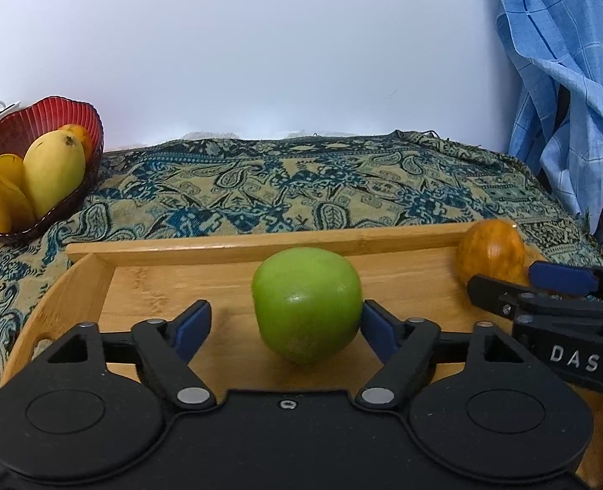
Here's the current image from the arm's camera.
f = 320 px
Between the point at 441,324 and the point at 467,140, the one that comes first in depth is the point at 441,324.
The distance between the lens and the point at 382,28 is 0.42 m.
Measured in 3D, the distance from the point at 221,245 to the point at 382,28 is 0.46 m.
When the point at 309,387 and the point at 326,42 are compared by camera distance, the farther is the point at 326,42.
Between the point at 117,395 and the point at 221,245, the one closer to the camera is the point at 117,395.
